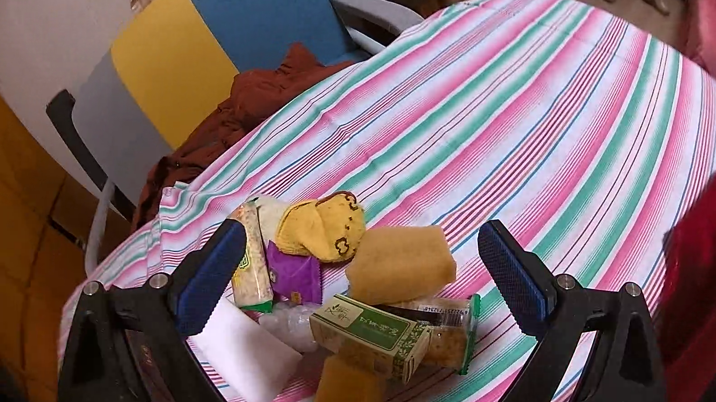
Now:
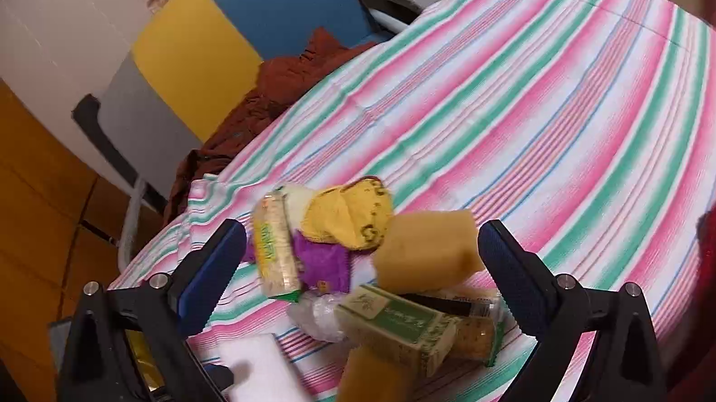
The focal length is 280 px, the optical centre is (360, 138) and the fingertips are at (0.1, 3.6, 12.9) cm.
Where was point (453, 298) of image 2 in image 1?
[424, 309]
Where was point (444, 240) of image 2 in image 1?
[416, 254]
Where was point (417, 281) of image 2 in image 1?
[389, 292]
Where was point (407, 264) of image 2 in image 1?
[381, 275]
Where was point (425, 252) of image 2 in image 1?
[398, 264]
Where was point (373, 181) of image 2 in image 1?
[347, 196]
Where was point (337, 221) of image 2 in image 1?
[311, 234]
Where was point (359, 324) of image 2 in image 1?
[334, 333]
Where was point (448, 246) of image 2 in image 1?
[420, 259]
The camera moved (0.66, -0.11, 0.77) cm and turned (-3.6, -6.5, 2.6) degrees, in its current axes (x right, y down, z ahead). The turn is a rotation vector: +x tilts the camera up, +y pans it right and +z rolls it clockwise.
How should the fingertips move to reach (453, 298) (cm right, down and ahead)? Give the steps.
Same point in image 1: (424, 309)
Lens distortion: too large to triangulate
Depth by eye ≈ 15.3 cm
Right of the camera ≈ 6.0 cm
Down from the camera ≈ 10.4 cm
Offset = (right, down, depth) − fingertips = (6.0, 10.4, 15.3) − (0.1, 3.6, 12.9) = (5.9, 6.8, 2.4) cm
Is that point where the fingertips would close? no
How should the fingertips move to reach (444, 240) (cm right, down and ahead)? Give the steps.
Same point in image 1: (416, 254)
Lens distortion: small
With the camera's turn undone = (416, 254) rotated by (3.6, 6.5, -2.6) degrees = (453, 234)
Parallax in x = 453 − 444 = 9 px, too small to triangulate
Depth by eye ≈ 15.8 cm
Right of the camera ≈ 5.1 cm
Down from the camera ≈ 6.3 cm
Offset = (right, down, depth) − fingertips = (5.1, 6.3, 15.8) − (0.1, 3.6, 12.9) = (5.0, 2.7, 2.9) cm
Is that point where the fingertips would close? no
